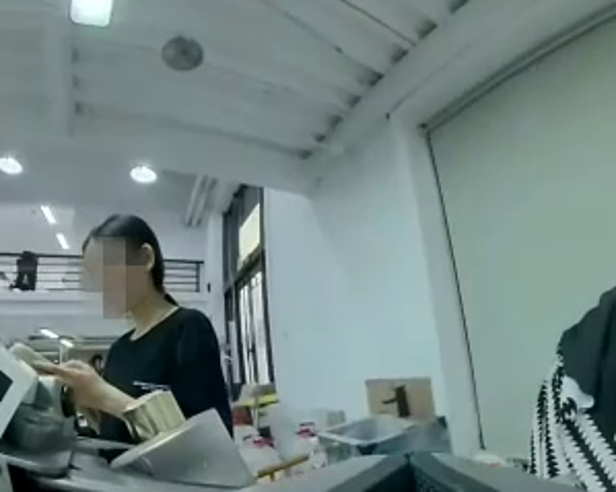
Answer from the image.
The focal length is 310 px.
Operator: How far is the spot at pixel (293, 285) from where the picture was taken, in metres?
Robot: 2.90
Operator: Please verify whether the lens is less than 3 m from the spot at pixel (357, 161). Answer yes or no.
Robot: Yes
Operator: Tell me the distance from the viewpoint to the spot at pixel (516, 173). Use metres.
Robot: 1.32
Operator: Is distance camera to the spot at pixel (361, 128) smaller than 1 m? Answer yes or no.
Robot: No
